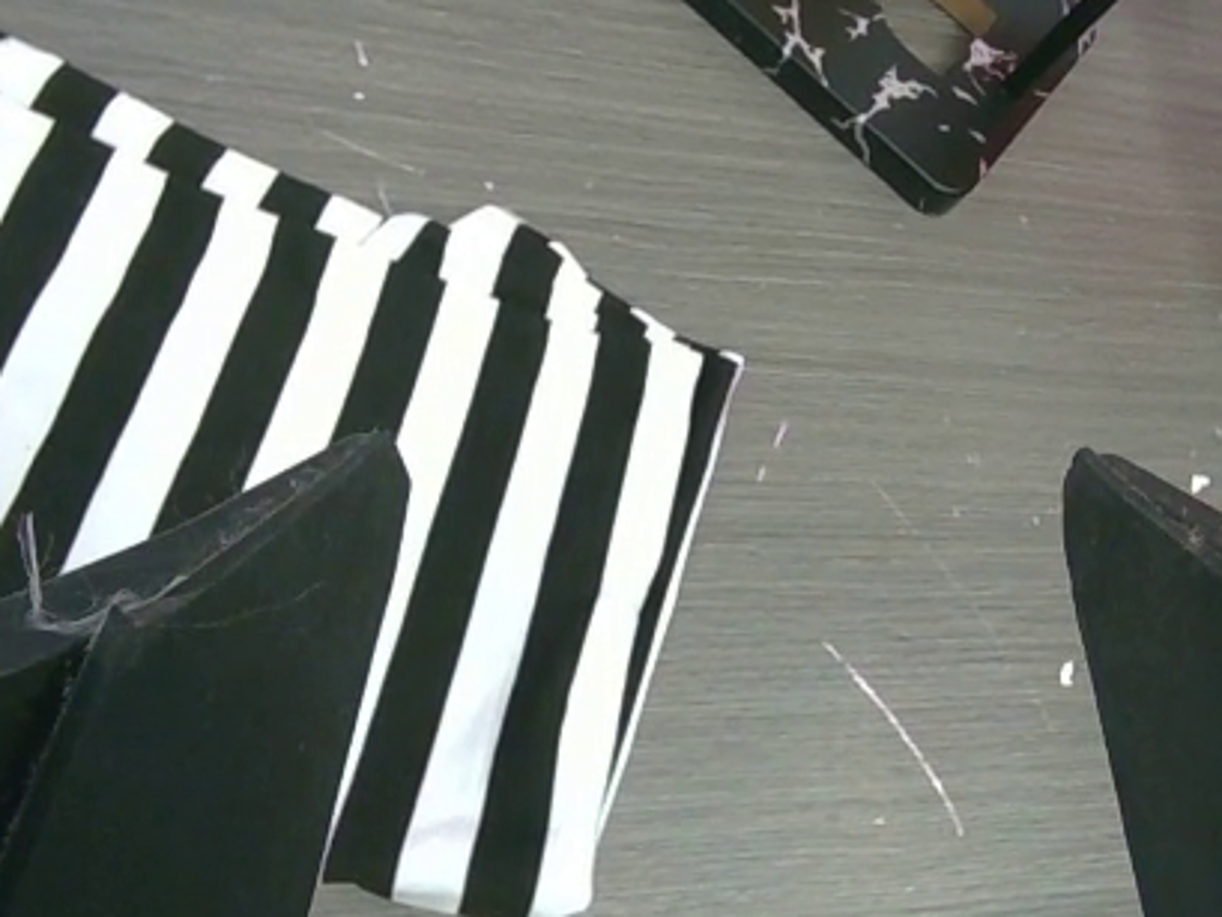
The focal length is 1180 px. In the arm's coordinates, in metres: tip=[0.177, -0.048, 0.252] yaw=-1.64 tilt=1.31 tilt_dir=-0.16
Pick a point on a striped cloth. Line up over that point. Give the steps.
Striped cloth: at (82, 324)
Going straight down, the gripper lands at: (492, 676)
Gap right in the image ≈ -0.132 m
Gap up in the image ≈ 0.096 m
Image right, in the arm's axes = (cos(yaw), sin(yaw)) = (cos(-1.64), sin(-1.64)) = (-0.069, -0.998)
Image up, in the arm's axes = (-sin(yaw), cos(yaw)) = (0.998, -0.069)
Move = gap right × image right + gap up × image up = -0.132 × (-0.069, -0.998) + 0.096 × (0.998, -0.069) = (0.105, 0.125) m
Goal = tip + move = (0.177, -0.048) + (0.105, 0.125) = (0.282, 0.077) m
Distance to move = √(0.105² + 0.125²) = 0.163 m
Lined up before the move (within 0.02 m)? 0.163 ≥ 0.02, so no
